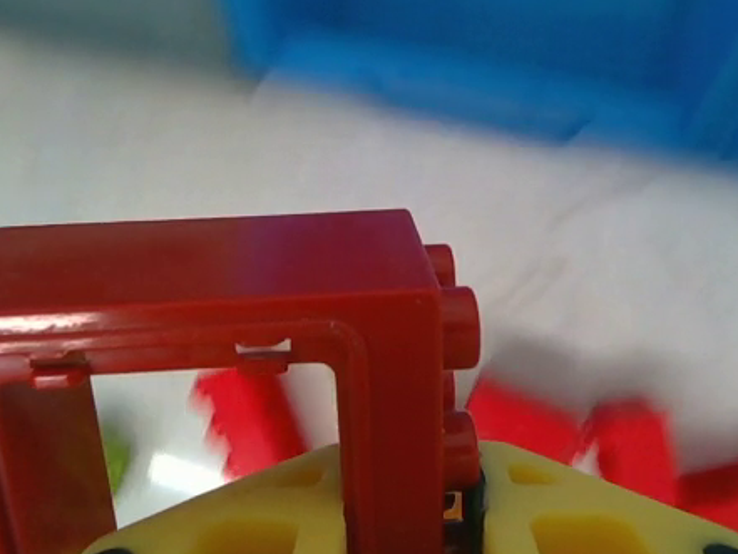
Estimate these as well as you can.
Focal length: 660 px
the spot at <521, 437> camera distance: 222 mm
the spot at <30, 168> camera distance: 294 mm
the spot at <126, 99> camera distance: 282 mm
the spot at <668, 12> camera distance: 230 mm
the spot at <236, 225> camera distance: 84 mm
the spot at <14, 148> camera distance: 295 mm
